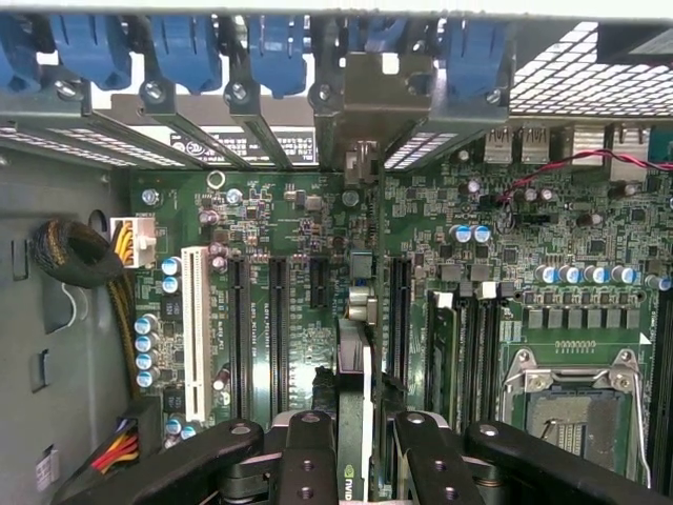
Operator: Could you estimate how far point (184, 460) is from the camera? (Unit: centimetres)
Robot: approximately 8.3 cm
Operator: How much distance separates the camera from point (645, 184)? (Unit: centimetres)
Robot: approximately 21.2 cm
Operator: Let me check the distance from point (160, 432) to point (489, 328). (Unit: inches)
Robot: approximately 7.0 in
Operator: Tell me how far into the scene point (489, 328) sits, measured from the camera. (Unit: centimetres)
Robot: approximately 21.4 cm
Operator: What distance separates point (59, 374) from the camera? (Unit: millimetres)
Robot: approximately 164 mm
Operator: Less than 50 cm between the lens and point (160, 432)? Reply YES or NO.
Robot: YES
